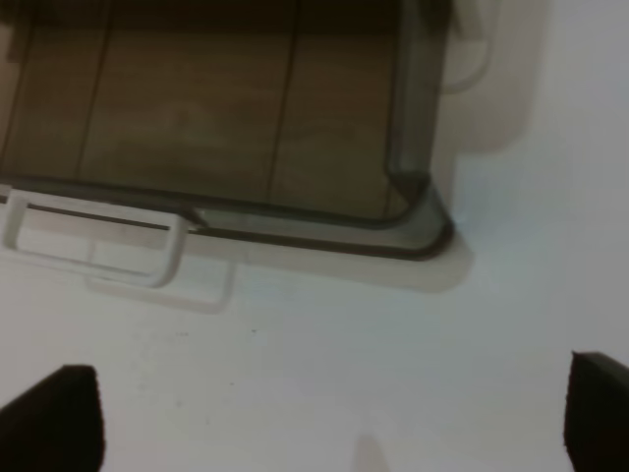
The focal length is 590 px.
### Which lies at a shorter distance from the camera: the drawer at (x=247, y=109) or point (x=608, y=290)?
Point (x=608, y=290).

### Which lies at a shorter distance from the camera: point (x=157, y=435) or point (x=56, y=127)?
Point (x=157, y=435).

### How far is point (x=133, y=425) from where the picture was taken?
~334 mm.

